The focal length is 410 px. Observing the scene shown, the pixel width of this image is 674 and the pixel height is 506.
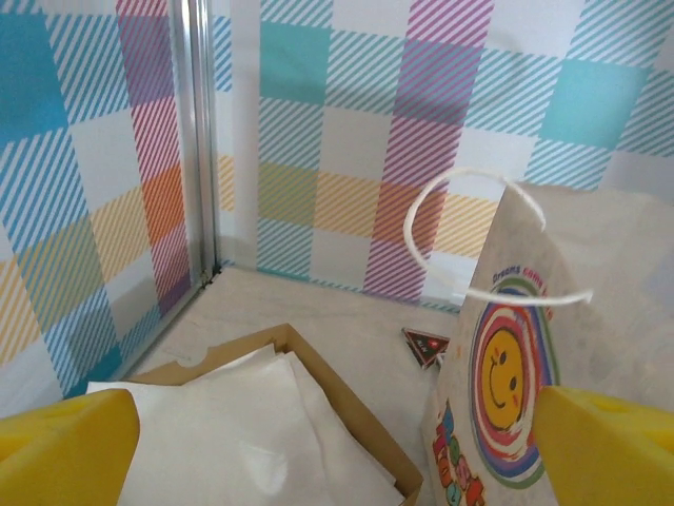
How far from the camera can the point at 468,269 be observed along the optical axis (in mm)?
594

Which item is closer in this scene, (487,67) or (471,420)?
(471,420)

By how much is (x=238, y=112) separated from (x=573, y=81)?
1.339 ft

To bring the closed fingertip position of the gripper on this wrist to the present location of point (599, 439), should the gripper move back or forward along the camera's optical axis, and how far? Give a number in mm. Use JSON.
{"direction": "back", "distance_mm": 21}

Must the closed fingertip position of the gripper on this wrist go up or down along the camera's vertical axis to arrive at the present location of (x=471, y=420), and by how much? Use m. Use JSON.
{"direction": "down", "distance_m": 0.079}

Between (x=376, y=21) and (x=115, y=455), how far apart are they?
1.654ft

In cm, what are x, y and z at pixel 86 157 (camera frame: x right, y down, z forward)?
(-23.6, -9.3, 39.6)

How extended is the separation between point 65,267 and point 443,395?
37.5 cm

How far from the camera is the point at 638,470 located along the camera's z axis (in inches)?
2.49

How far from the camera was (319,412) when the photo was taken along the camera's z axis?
0.39 m

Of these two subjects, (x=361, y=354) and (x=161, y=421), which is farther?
(x=361, y=354)

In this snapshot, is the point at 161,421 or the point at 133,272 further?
the point at 133,272

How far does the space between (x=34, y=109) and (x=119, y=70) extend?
0.367 feet

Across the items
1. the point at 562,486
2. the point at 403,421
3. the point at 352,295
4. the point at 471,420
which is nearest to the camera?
the point at 562,486

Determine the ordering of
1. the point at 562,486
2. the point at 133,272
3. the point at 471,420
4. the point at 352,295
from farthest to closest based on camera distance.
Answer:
the point at 352,295 → the point at 133,272 → the point at 471,420 → the point at 562,486

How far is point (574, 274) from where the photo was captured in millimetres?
187

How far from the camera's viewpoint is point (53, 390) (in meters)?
0.41

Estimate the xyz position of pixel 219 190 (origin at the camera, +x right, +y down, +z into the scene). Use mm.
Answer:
(-167, -96, 621)

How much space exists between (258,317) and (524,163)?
0.39m

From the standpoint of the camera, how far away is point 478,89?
0.48 m

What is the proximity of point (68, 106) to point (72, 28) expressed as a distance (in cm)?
6.4

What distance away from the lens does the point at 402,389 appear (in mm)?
467

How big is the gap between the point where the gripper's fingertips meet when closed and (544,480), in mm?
156

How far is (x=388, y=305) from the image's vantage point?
1.974 feet

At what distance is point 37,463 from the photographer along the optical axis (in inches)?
2.51

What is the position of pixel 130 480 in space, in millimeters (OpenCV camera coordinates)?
(-159, 178, 324)

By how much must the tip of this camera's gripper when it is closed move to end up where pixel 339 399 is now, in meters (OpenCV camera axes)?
(0.008, 0.106, 0.309)
